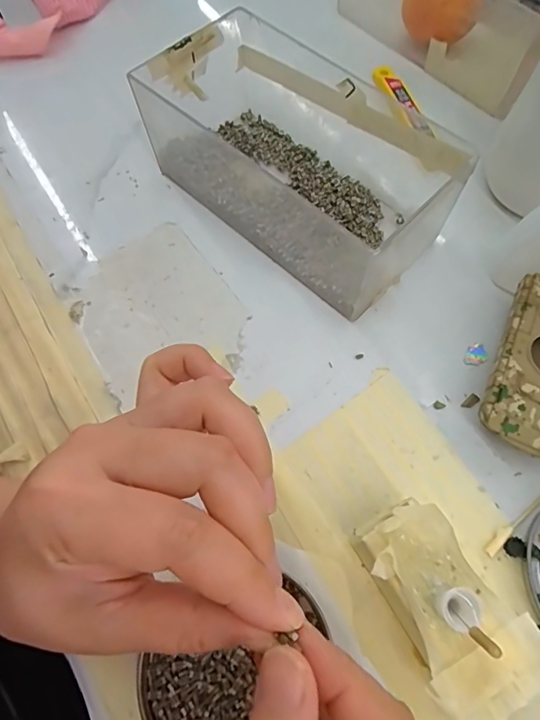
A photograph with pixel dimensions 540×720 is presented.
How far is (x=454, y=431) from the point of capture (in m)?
0.25

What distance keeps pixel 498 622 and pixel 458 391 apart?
11.3 centimetres

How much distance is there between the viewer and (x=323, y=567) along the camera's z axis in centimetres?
22.2

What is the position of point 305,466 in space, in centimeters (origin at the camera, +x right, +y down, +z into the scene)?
(1.8, 5.4, 24.2)

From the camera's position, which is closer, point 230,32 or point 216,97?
point 230,32

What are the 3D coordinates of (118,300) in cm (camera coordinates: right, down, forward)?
(-9.0, -3.6, 28.5)

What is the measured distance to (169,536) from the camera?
0.13 m

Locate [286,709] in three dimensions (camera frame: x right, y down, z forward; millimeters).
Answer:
(5, 93, 129)

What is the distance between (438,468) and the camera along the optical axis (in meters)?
0.24

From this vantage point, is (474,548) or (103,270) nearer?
(474,548)

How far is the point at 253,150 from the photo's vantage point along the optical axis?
1.058 feet

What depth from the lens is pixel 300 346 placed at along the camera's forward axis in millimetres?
271

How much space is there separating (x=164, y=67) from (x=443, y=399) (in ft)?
0.81

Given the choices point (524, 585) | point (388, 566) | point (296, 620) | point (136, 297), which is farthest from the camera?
point (136, 297)

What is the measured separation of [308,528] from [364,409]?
0.07 metres

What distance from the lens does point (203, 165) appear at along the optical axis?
0.31 meters

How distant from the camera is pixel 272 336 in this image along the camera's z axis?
27.4cm

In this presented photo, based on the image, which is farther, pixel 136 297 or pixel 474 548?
pixel 136 297

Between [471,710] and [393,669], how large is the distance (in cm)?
3.8

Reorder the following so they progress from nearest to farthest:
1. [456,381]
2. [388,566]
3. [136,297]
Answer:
[388,566], [456,381], [136,297]

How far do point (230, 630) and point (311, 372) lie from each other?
14.6 cm

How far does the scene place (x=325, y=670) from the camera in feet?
0.45

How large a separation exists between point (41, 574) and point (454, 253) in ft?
0.89
